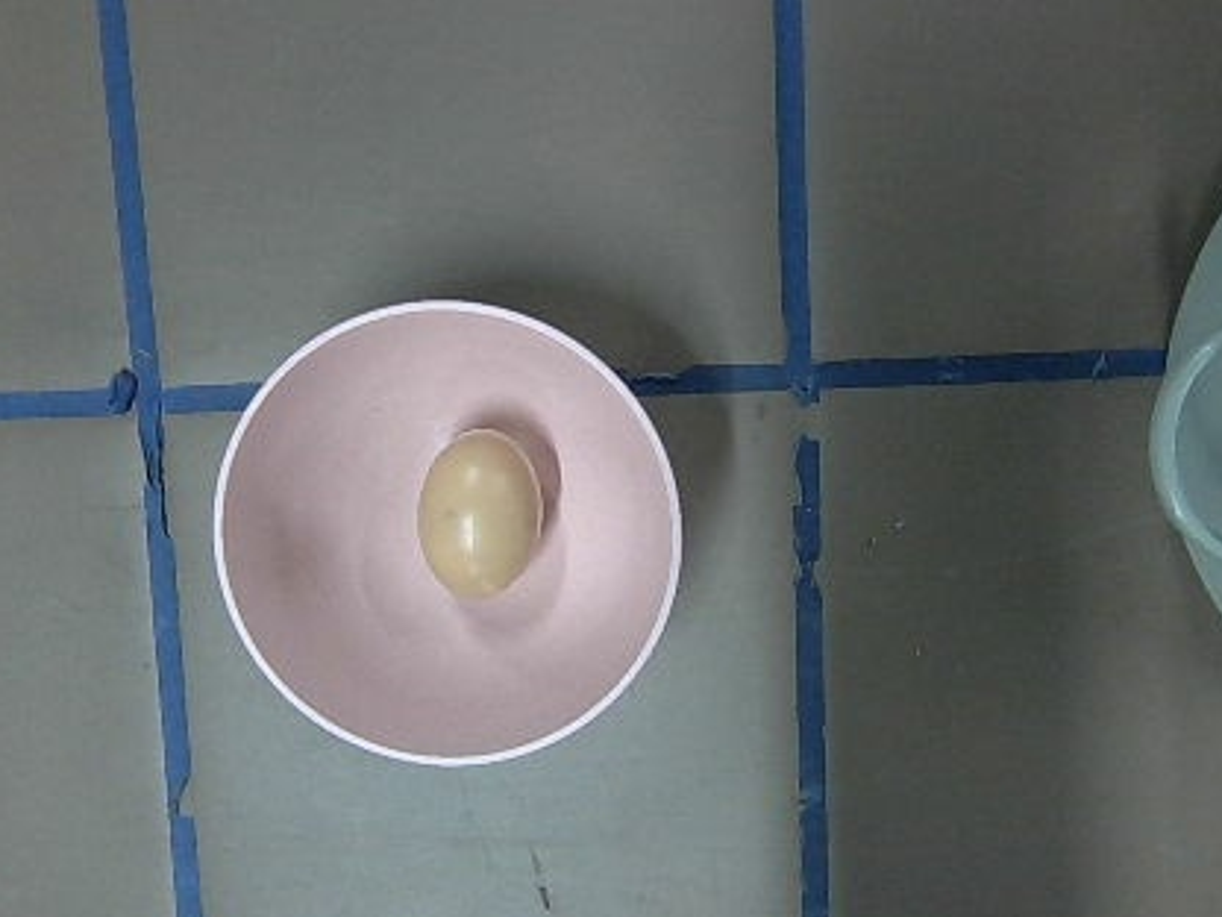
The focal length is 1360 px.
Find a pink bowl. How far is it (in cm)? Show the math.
Location: (403, 668)
Edge pixels: (215, 533), (680, 533)
Apparent span = 680 - 215 = 465 px
Actual span ~ 14.8 cm
Distance = focal length * actual span / apparent span = 1360 * 14.8 / 465 = 43.3 cm
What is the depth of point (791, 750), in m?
0.502
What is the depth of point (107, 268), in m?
0.492
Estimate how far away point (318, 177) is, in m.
0.485
